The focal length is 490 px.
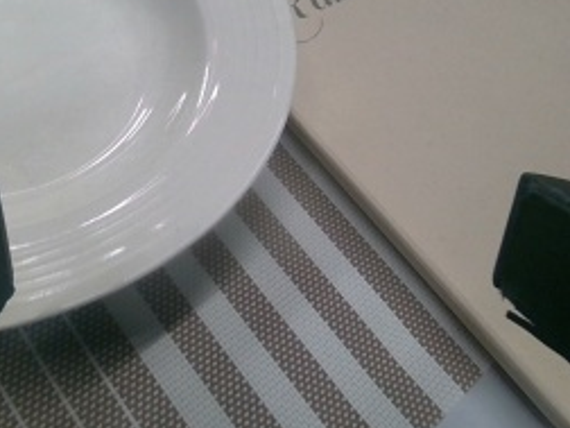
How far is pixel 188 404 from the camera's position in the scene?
0.470 feet

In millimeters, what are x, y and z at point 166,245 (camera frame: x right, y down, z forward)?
(-32, 8, 129)

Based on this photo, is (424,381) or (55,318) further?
(424,381)

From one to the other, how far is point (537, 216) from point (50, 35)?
0.180 m

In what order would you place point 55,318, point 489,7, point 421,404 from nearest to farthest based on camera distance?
point 55,318 < point 421,404 < point 489,7

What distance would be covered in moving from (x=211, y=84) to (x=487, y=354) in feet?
0.439

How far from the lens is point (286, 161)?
0.195m

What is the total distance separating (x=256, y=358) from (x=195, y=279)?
0.033 m

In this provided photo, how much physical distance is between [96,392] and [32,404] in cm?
1.8

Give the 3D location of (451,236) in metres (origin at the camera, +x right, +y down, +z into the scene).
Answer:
(0.062, 0.009, 0.196)

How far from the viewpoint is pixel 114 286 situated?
0.389 ft

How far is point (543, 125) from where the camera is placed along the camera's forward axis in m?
0.239

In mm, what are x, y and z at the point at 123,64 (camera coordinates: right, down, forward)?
(-63, -58, 187)

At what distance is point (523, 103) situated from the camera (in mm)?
242

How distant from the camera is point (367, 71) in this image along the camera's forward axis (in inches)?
8.87

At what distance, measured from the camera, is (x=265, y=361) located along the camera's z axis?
0.156m

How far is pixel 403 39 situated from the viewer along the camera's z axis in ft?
0.791

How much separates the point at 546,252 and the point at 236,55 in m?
0.122

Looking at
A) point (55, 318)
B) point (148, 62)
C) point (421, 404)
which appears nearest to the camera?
point (55, 318)

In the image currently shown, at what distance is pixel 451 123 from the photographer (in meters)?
0.224

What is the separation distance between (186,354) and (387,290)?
0.248ft

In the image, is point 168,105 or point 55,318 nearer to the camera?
point 55,318

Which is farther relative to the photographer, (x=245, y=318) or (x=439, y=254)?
(x=439, y=254)
